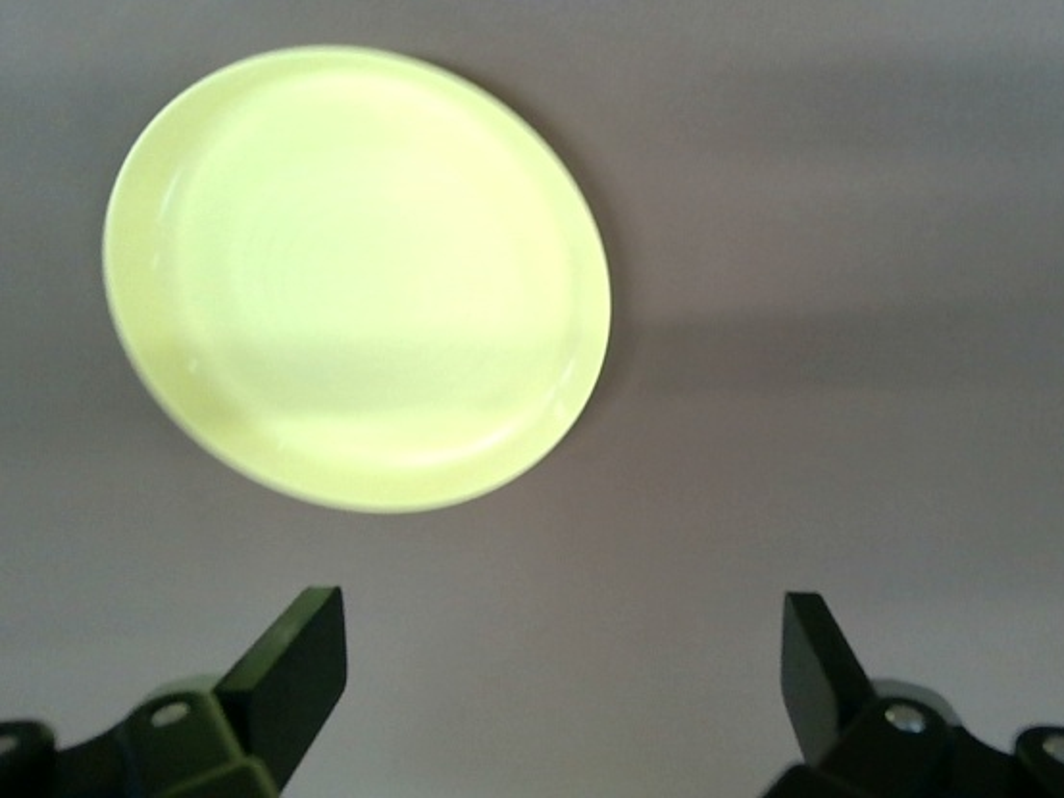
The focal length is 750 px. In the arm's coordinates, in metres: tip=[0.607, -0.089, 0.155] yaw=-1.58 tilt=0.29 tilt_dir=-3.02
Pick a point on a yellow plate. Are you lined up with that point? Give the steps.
Yellow plate: pixel (354, 274)
Going straight down, the gripper lands at: (574, 345)
Error right in the image ≈ -0.083 m
Error up in the image ≈ 0.030 m
Image right, in the arm's axes = (cos(yaw), sin(yaw)) = (cos(-1.58), sin(-1.58)) = (-0.009, -1.000)
Image up, in the arm's axes = (-sin(yaw), cos(yaw)) = (1.000, -0.009)
Move = error right × image right + error up × image up = -0.083 × (-0.009, -1.000) + 0.030 × (1.000, -0.009) = (0.031, 0.083) m
Goal = tip + move = (0.607, -0.089) + (0.031, 0.083) = (0.638, -0.006) m
Distance to move = √(0.031² + 0.083²) = 0.089 m
Lined up (within 0.02 m)? 0.089 ≥ 0.02, so no
